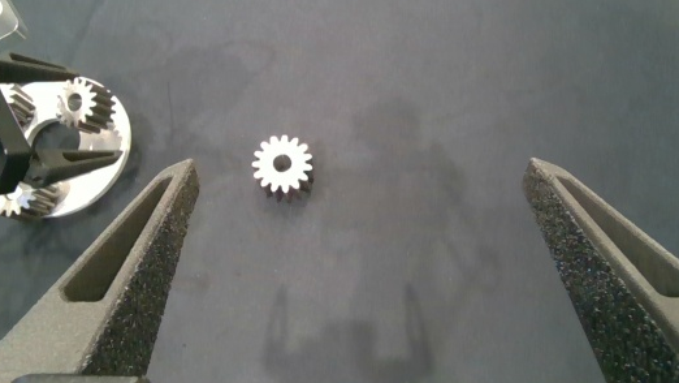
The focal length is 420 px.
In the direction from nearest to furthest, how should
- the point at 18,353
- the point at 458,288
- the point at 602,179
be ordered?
1. the point at 18,353
2. the point at 458,288
3. the point at 602,179

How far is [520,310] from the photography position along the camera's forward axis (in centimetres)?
34.9

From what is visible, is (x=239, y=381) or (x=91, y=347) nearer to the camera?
(x=91, y=347)

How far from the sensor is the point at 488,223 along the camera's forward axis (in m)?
0.369

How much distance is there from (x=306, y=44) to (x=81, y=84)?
8.20 inches

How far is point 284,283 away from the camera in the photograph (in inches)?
13.86

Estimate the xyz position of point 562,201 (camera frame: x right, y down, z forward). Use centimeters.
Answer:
(5.5, 0.2, 10.6)

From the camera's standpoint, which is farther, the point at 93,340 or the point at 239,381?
the point at 239,381

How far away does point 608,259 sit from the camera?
3.46 inches

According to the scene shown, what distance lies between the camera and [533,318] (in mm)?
348

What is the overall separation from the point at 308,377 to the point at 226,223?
0.472ft

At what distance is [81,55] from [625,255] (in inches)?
18.76

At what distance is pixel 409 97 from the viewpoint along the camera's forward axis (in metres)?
0.401

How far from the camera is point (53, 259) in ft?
1.163

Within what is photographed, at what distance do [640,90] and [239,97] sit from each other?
1.239 feet

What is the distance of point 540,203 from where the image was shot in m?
0.118

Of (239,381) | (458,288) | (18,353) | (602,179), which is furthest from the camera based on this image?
(602,179)

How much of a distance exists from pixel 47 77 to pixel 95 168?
0.267 feet

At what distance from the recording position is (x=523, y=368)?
0.337 m

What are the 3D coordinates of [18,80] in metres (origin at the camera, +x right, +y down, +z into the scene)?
(-0.248, -0.086, 0.313)

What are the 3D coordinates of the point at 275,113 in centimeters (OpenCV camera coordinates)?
(-6.1, -7.3, 39.4)

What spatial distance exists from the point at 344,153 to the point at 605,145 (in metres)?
0.237

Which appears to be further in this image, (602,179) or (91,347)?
(602,179)
